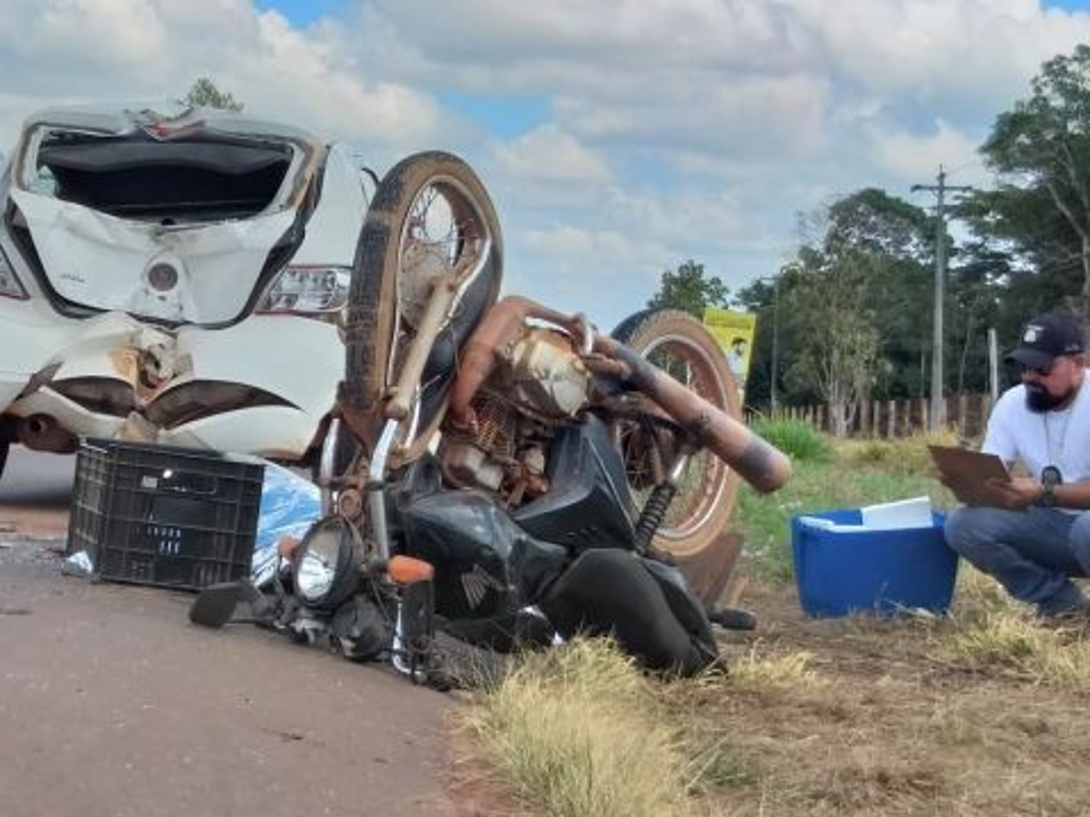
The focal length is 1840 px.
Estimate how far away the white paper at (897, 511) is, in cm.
831.2
